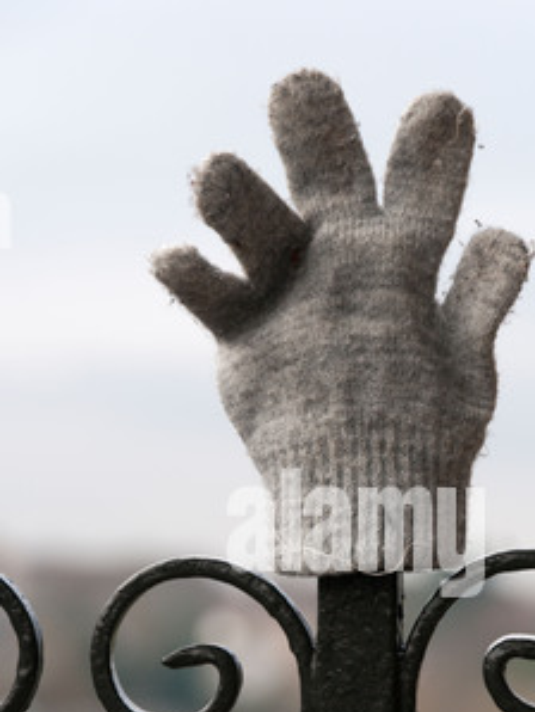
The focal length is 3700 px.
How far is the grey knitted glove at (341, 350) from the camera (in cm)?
148.4
